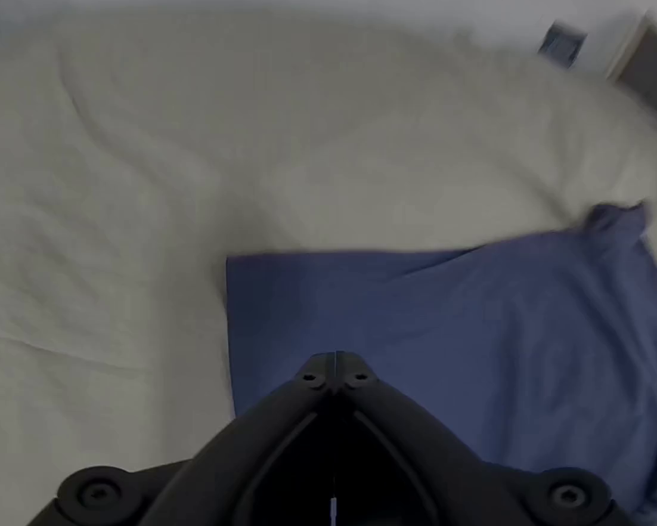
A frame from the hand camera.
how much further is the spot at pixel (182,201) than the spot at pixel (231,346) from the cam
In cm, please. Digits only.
4.9
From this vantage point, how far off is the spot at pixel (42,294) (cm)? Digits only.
23.9
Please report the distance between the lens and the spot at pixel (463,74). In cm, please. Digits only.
52.7
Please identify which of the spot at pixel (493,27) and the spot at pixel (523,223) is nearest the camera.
spot at pixel (523,223)
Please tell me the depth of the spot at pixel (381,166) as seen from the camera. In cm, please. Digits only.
37.2
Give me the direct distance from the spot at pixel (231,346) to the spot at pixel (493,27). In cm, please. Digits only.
106.0
